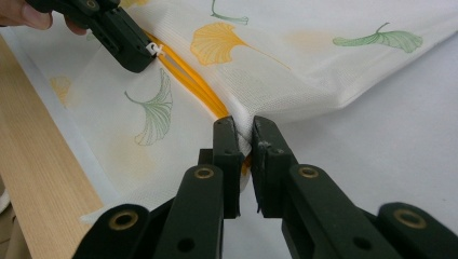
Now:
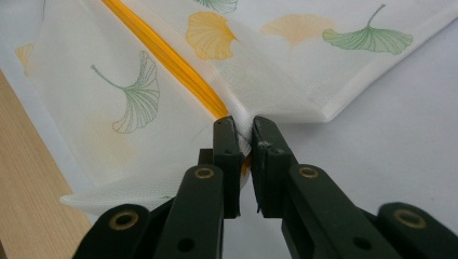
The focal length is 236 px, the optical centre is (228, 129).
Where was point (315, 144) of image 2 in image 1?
[327, 147]
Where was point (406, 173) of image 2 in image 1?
[418, 174]
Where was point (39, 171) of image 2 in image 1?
[62, 176]
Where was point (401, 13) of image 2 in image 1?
[408, 19]
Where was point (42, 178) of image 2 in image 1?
[65, 183]
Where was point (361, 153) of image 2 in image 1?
[372, 156]
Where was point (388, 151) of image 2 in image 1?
[399, 153]
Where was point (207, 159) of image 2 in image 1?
on the gripper
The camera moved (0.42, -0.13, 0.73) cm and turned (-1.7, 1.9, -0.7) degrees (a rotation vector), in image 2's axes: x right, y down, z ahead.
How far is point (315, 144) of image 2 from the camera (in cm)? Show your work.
Same point in image 1: (327, 147)
Lens distortion: small
Without the rotation = (327, 147) rotated by (1.7, -1.9, 0.7) degrees = (318, 141)
Disparity in x = 318 - 315 = 3 px, too small to triangulate
Depth by eye ~ 14.7 cm
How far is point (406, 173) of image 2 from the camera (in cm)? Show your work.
Same point in image 1: (418, 174)
Lens distortion: small
Without the rotation = (418, 174) rotated by (1.7, -1.9, 0.7) degrees = (404, 168)
Disparity in y = 168 - 173 = -5 px, too small to triangulate
Depth by eye ~ 13.3 cm
